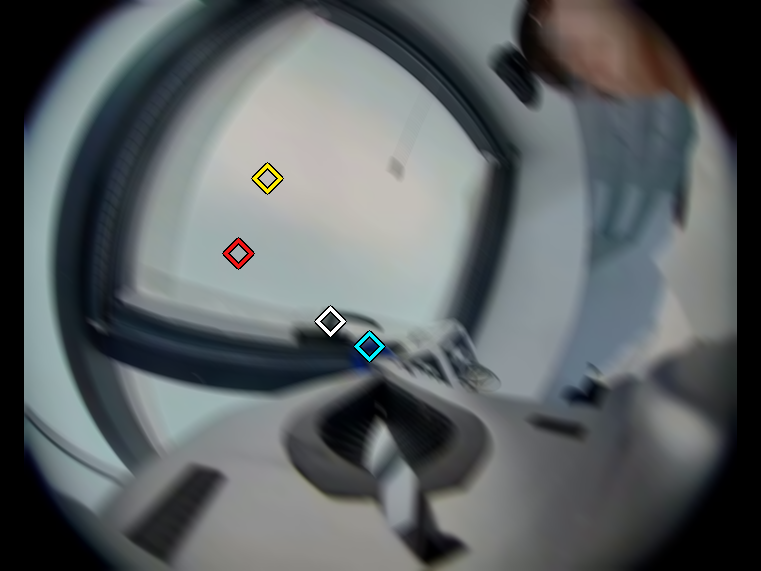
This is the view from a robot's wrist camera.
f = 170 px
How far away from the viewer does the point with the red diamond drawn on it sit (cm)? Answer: Around 22.8cm.
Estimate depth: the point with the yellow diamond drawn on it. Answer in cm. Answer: Estimated at 22.1cm.
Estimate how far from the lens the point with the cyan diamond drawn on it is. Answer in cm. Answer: Around 30.5cm.
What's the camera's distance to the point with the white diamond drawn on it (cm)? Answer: It's about 31.1cm away.
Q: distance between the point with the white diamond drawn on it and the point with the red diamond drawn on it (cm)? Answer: They're about 20.2cm apart.
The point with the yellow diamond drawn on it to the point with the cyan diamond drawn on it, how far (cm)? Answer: Close to 34.5cm.
